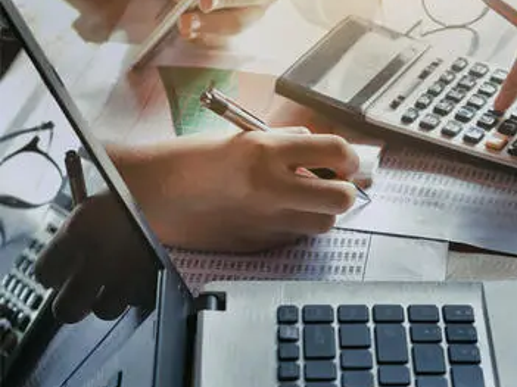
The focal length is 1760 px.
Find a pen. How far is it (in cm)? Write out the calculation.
Location: (255, 125)
Edge pixels: (204, 93), (370, 200)
Size in pixels = √((370 − 204)² + (200 − 93)²) = 197 px
Physical size ≈ 13.3 cm
Distance = focal length × physical size / size in pixels = 1760 × 13.3 / 197 = 118.8 cm
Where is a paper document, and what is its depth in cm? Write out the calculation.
Location: (323, 259)
Edge pixels: (176, 265), (447, 253)
Size in pixels = √((447 − 176)² + (265 − 253)²) = 271 px
Physical size ≈ 17.2 cm
Distance = focal length × physical size / size in pixels = 1760 × 17.2 / 271 = 111.7 cm
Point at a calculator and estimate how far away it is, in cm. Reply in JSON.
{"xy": [423, 96], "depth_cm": 120.5}
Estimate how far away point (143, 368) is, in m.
0.979
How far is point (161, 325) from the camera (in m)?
0.995
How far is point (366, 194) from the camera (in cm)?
116.2
